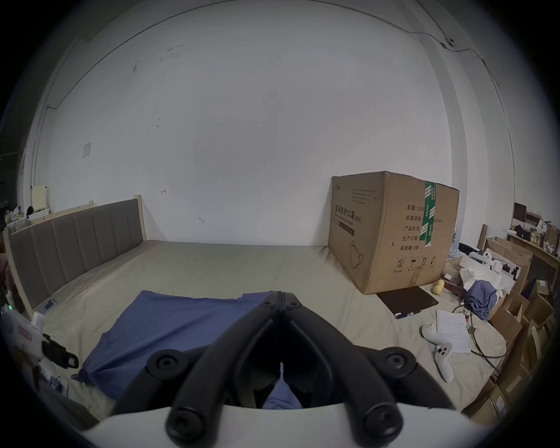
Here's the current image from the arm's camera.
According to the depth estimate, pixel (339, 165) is 1067 mm from the camera.
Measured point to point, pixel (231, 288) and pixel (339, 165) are 1010 mm apart.
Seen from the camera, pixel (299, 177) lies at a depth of 1085 mm.
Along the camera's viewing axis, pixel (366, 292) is 596 mm out.
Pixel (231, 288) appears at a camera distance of 633 mm.
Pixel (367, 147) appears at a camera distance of 1030 mm.
